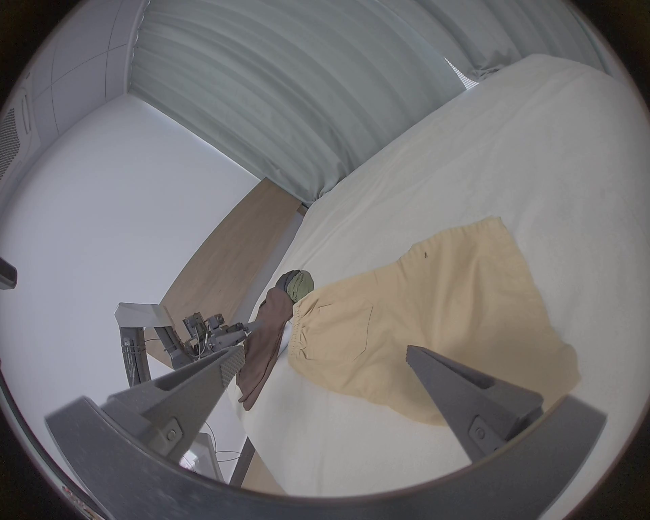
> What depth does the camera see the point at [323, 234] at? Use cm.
~79.7 cm
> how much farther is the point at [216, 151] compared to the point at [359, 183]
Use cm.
~37.2 cm
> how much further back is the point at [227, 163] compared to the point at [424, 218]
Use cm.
~92.8 cm
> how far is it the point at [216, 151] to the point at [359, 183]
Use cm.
~130.5 cm
